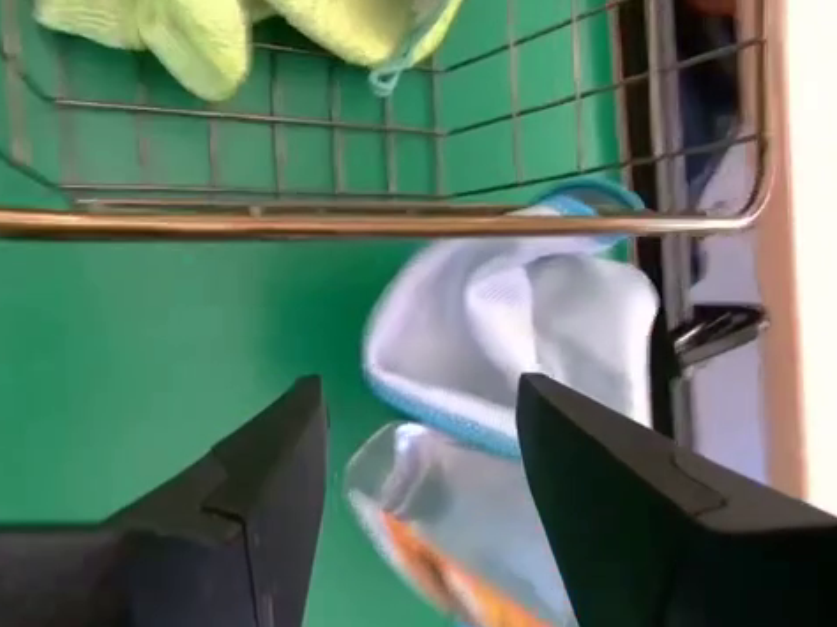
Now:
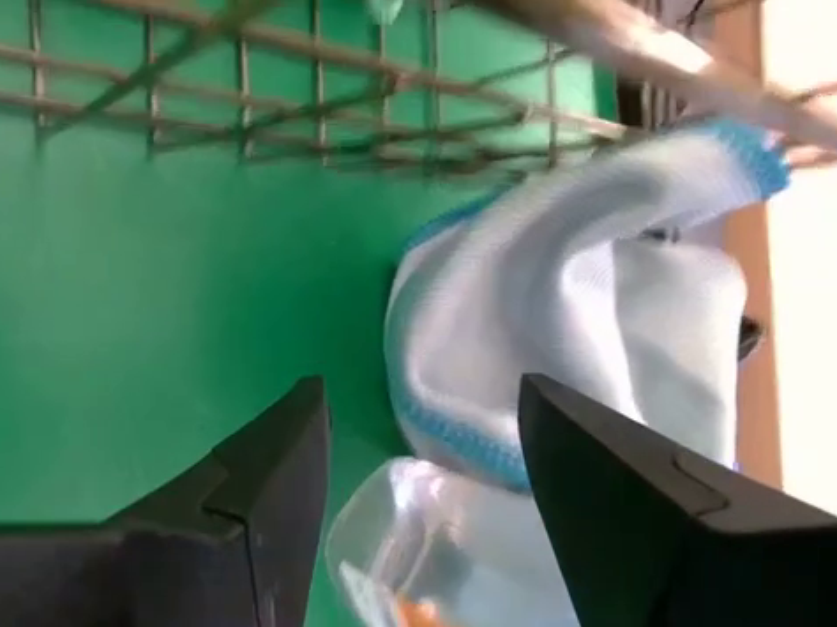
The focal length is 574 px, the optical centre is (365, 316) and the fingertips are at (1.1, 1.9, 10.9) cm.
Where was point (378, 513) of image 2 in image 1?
[383, 455]
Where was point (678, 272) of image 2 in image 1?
[600, 284]
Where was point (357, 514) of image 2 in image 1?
[368, 455]
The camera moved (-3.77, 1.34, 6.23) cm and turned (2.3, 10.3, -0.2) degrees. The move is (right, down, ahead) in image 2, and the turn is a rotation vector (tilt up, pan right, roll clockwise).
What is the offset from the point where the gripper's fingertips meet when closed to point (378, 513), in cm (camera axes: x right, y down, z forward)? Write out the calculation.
In image 1: (383, 455)
Lens distortion: small
Corrected for the turn = (383, 455) rotated by (-2.3, -10.3, 0.2) degrees = (278, 481)
Shift in x = 278 − 378 = -100 px
Pixels from centre = 278 − 365 = -87 px
Depth = (focal length × move right − pixels from centre × move ahead) / shift = (574 × (-3.77) − (-87) × 6.23) / (-100) = (-2163.98 − (-542.01)) / (-100) = -1621.97 / (-100) = 16.2 cm
Right of the camera = (x − centre x) × depth / focal length = (378 − 365) × 16.2 / 574 = 0.4 cm
Down from the camera = (y − centre y) × depth / focal length = (513 − 316) × 16.2 / 574 = 5.6 cm
From the fingertips = (right, down, depth) − fingertips = (0.4, 5.6, 16.2) − (1.1, 1.9, 10.9) = (-0.7, 3.7, 5.3) cm
Would the fingertips close on that exact spot? no
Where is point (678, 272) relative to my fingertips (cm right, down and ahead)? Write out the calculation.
In image 1: (600, 284)
Lens distortion: small
Corrected for the turn = (600, 284) rotated by (-2.3, -10.3, 0.2) degrees = (486, 309)
Shift in x = 486 − 678 = -192 px
Pixels from centre = 486 − 365 = 121 px
Depth = (focal length × move right − pixels from centre × move ahead) / shift = (574 × (-3.77) − 121 × 6.23) / (-192) = (-2163.98 − 753.83) / (-192) = -2917.81 / (-192) = 15.2 cm
Right of the camera = (x − centre x) × depth / focal length = (678 − 365) × 15.2 / 574 = 8.3 cm
Down from the camera = (y − centre y) × depth / focal length = (272 − 316) × 15.2 / 574 = -1.2 cm
From the fingertips = (right, down, depth) − fingertips = (8.3, -1.2, 15.2) − (1.1, 1.9, 10.9) = (7.2, -3.1, 4.3) cm
Would the fingertips close on that exact spot? no
